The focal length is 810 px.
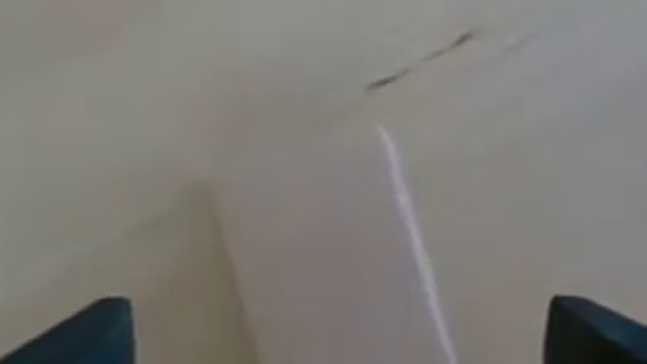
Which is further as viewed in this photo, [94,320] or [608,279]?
[608,279]

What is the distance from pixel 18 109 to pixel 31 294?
0.034m

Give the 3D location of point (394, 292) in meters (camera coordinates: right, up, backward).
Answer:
(0.013, -0.021, -0.155)

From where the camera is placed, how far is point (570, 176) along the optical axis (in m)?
0.162

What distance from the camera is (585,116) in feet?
0.535

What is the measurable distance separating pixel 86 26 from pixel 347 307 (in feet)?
0.233

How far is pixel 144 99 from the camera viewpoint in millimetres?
147

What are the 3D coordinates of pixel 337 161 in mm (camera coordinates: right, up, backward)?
(2, 4, -154)

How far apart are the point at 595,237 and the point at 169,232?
0.082 meters

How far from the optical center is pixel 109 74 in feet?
0.480

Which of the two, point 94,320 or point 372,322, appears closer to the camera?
point 94,320

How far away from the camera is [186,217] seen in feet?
0.486

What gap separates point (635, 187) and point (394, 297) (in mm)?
53

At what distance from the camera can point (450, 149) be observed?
158 mm

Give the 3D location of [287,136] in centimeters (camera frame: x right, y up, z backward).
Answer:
(-0.7, 0.8, -15.2)

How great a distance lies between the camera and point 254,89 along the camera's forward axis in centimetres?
15.1

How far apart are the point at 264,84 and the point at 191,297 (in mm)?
42

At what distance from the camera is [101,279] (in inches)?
5.69

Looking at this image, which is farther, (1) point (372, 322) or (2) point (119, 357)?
(1) point (372, 322)

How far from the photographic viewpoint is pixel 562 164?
0.162 metres

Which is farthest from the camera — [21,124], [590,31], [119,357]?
[590,31]

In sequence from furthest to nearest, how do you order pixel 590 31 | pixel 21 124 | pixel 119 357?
pixel 590 31
pixel 21 124
pixel 119 357
